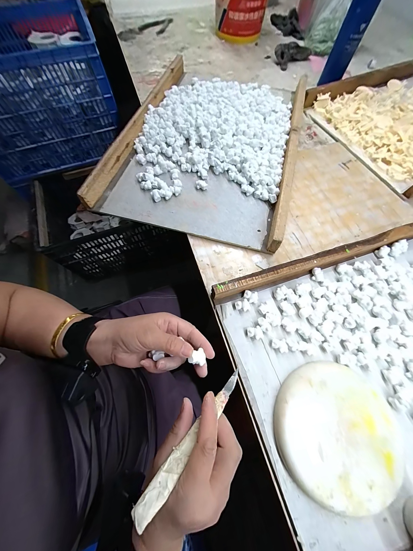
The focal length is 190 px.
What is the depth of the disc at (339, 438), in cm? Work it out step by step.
Edges: (340, 364), (340, 514)
Real span: about 20.6 cm
Apparent span = 514 - 364 = 150 px
Distance = focal length * real span / apparent span = 190 * 20.6 / 150 = 26.1 cm
